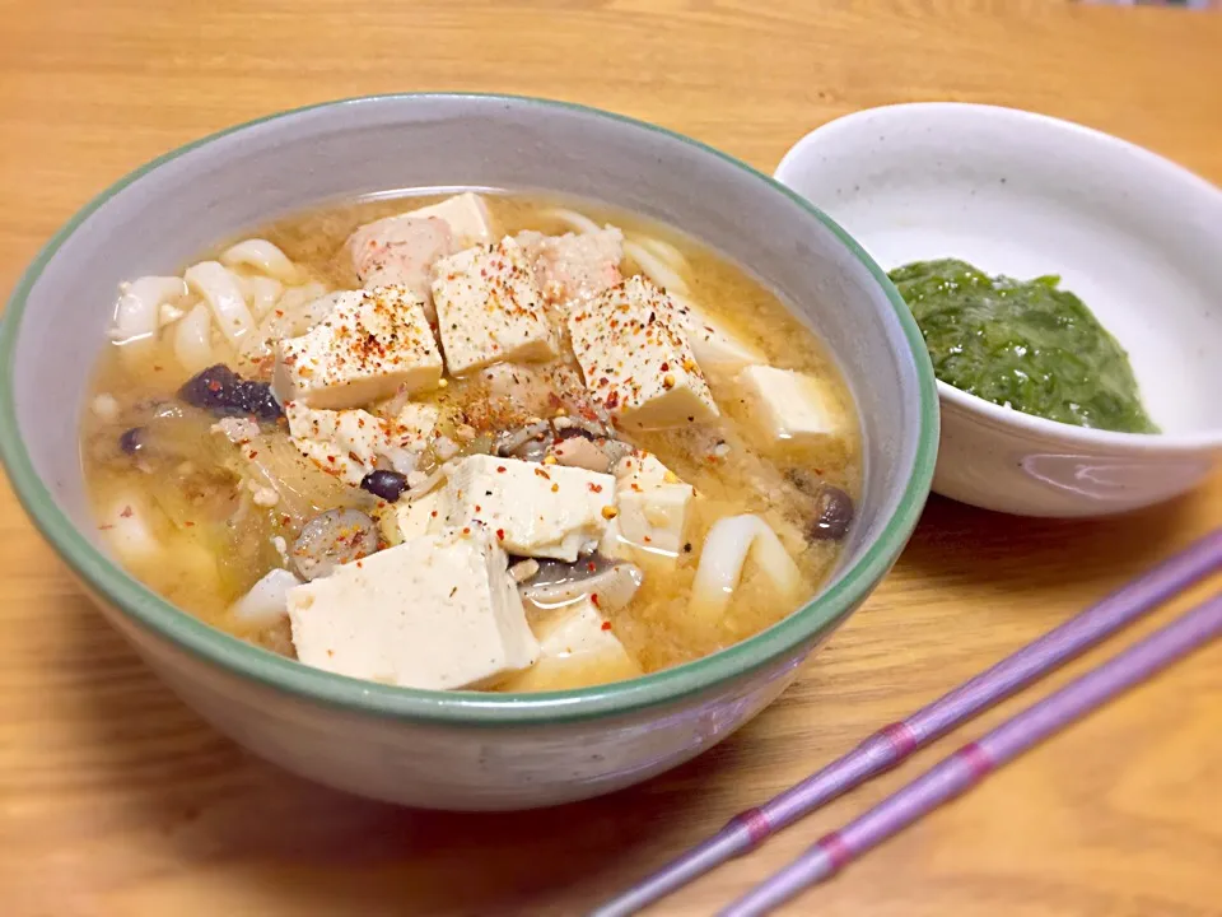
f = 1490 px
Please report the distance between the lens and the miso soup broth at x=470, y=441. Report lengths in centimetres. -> 27.0 centimetres or so.
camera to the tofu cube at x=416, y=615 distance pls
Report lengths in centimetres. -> 22.2 centimetres or so.
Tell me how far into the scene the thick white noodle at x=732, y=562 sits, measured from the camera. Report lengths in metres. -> Looks like 0.255 metres.
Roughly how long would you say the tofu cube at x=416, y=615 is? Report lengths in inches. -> It comes to about 1.4 inches.
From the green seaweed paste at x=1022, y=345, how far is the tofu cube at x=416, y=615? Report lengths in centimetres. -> My estimate is 15.7 centimetres.
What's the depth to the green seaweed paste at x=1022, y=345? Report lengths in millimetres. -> It's roughly 316 millimetres from the lens.
